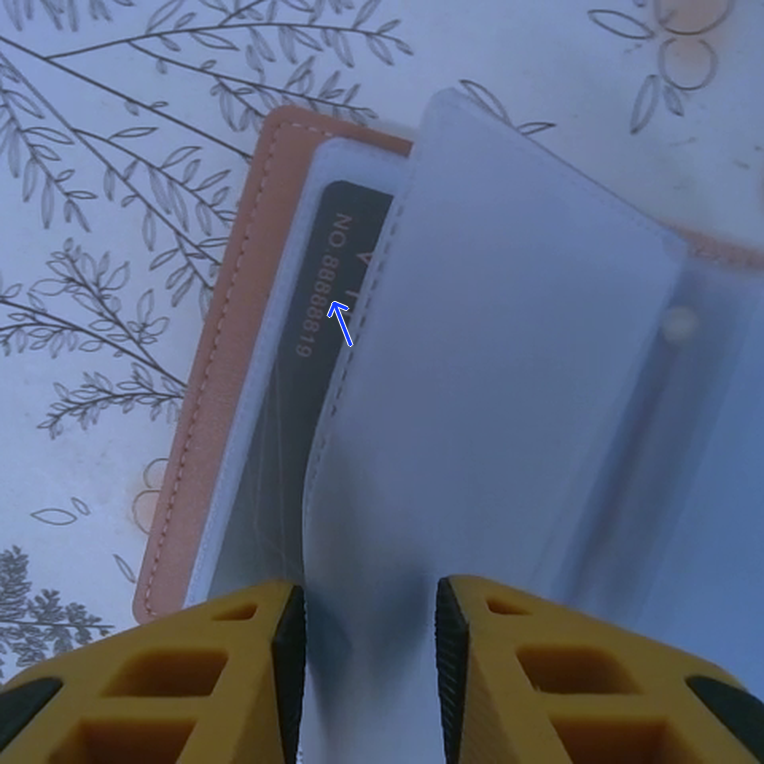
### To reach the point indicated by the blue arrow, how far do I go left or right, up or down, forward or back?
Go 0.6 cm to the left, 3.6 cm up and 3.5 cm forward.

